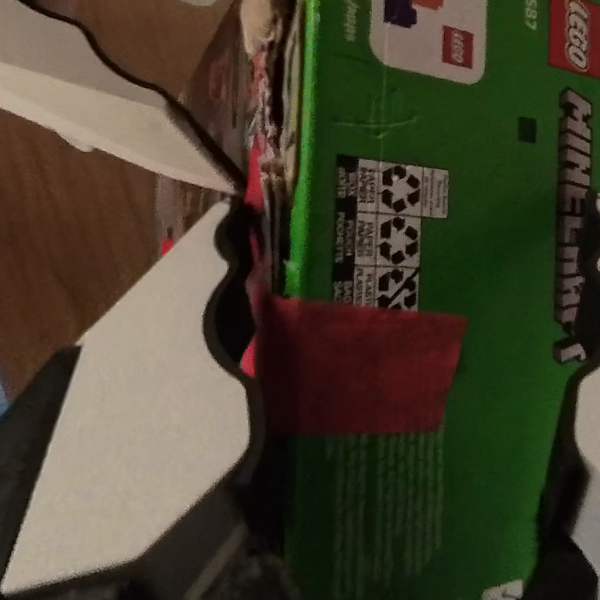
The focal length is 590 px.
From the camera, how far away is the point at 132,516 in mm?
73

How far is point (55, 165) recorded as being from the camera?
34.9 centimetres

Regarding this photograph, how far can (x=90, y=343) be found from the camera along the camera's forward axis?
0.098 meters

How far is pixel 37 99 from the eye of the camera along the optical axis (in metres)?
0.147

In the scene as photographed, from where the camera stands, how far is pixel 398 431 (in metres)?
0.124

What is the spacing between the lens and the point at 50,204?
350mm
